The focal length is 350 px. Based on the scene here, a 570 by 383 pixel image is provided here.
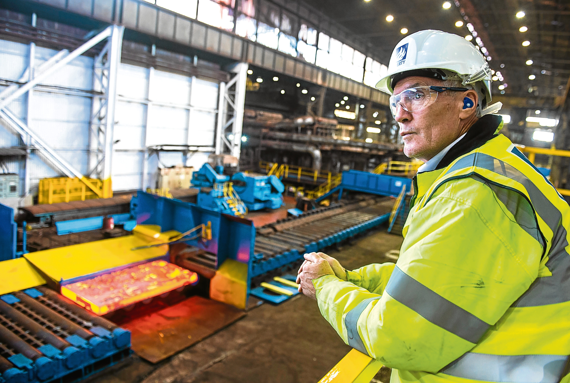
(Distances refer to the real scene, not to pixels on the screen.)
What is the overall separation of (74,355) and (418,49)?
4.67 metres

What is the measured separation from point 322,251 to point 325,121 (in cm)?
1458

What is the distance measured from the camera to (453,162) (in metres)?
1.13

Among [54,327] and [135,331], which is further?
[135,331]

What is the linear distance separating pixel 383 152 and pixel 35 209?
20008mm

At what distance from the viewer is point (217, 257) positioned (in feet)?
20.7

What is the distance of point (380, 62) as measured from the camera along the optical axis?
28.1m

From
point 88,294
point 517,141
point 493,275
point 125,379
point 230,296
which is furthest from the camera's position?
point 517,141

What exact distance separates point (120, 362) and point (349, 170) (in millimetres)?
13443

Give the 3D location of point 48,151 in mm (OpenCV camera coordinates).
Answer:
(-7447, -1255, 11070)

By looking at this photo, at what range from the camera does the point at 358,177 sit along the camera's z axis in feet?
52.4

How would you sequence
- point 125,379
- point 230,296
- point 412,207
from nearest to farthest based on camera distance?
point 412,207 → point 125,379 → point 230,296

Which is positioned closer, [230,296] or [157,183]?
[230,296]

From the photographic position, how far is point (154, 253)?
21.5ft

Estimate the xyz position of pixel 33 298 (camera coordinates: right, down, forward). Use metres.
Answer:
(-3.68, 1.56, 5.13)

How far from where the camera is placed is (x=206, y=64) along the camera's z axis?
17.0 metres

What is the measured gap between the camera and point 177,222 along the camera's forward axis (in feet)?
22.6

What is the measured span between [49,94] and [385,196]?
13.5 metres

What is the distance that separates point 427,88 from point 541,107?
38.8 m

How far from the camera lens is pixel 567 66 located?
26516 mm

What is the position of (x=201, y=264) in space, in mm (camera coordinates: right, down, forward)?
(-1570, 1357, 6574)

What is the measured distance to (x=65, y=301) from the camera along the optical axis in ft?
16.9

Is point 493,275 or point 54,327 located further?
point 54,327
